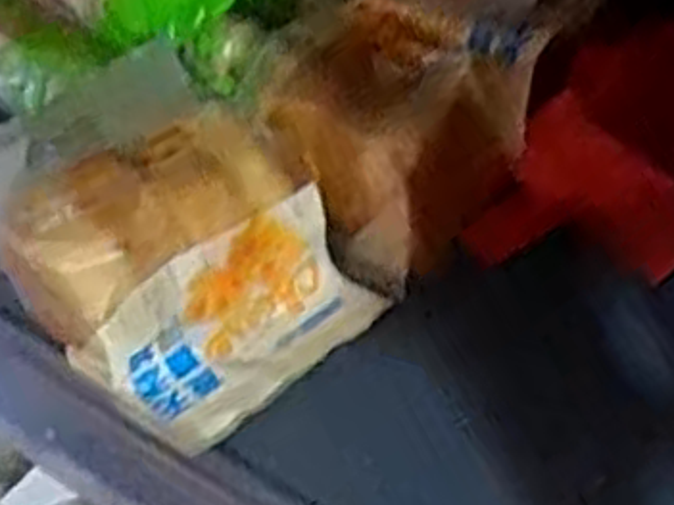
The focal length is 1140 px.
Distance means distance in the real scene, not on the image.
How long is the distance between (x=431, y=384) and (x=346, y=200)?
0.08 metres

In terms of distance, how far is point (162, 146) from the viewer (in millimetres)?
445

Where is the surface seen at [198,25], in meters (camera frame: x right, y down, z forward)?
(-0.065, -0.108, 0.559)

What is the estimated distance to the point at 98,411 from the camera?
440 millimetres

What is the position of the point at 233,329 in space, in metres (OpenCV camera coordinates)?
(-0.041, 0.031, 0.461)

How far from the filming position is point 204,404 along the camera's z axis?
43.4cm

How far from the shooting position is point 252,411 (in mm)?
430

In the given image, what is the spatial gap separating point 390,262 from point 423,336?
0.03 m

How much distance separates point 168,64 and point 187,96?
0.01m

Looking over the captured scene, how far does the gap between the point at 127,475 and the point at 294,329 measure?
0.09 metres

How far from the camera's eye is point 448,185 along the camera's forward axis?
1.484ft

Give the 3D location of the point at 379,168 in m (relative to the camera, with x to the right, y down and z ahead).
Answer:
(0.017, -0.033, 0.453)

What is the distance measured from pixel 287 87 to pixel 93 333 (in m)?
0.14

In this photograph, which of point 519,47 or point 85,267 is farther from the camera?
point 519,47

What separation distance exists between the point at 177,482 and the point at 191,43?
0.24m

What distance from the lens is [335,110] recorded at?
0.47 meters

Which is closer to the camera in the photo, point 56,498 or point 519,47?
point 519,47

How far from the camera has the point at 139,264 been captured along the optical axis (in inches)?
16.65

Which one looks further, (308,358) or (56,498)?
(56,498)

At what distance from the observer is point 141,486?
0.43 metres

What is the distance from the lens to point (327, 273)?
1.568 feet

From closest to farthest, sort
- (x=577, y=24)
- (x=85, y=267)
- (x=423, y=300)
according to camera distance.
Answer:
(x=85, y=267) < (x=423, y=300) < (x=577, y=24)

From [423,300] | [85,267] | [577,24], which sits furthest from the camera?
[577,24]
